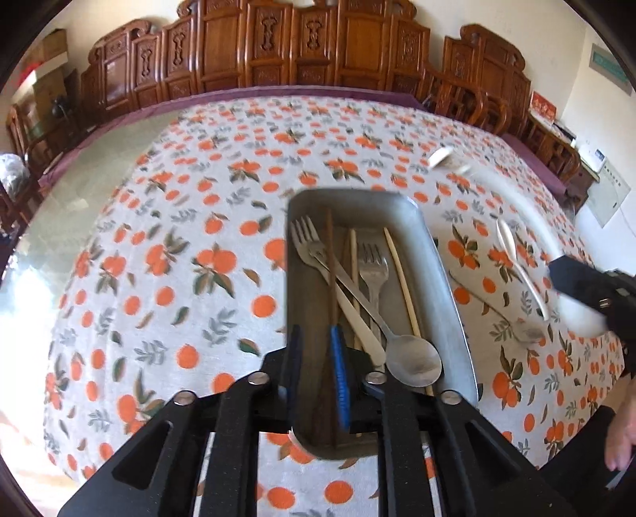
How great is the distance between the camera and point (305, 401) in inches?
6.38

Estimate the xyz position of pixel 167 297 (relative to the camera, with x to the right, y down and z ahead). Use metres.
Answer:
(-0.143, 0.025, 0.202)

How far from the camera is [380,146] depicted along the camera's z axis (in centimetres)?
37.7

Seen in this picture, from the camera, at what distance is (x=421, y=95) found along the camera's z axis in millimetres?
940

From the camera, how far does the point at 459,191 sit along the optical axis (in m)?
0.329

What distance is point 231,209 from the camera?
0.879ft

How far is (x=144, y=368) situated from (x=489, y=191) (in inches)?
21.44

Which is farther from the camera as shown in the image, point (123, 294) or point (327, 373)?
point (123, 294)

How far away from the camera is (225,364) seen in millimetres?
175

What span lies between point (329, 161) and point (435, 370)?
0.303 m

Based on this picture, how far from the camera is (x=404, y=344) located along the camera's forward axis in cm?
18.5

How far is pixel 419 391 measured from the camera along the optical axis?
0.168 meters

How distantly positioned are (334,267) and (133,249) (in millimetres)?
233

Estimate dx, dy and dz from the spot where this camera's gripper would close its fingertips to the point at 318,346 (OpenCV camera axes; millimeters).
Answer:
(1, 26, 58)

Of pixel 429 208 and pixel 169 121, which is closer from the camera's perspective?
pixel 429 208

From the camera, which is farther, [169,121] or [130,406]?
[169,121]

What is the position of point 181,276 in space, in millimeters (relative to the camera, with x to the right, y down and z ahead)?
(-135, 5, 216)

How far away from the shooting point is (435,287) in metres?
0.183

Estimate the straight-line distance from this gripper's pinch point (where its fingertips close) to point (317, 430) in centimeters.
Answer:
8.4

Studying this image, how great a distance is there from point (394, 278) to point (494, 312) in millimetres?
127

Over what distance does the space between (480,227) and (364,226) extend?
184 millimetres

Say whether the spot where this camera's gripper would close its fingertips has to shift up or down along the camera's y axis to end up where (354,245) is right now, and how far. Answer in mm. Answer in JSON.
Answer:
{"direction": "up", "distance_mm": 59}

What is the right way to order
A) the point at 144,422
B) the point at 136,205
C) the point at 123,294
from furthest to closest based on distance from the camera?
1. the point at 136,205
2. the point at 123,294
3. the point at 144,422

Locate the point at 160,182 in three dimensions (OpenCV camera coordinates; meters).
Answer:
(-0.238, -0.133, 0.298)

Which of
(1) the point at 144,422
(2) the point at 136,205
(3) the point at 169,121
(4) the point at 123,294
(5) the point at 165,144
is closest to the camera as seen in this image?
(1) the point at 144,422

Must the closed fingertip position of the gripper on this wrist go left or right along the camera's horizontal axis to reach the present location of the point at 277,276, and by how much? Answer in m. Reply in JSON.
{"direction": "left", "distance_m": 0.037}

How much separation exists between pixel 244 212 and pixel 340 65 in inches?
44.74
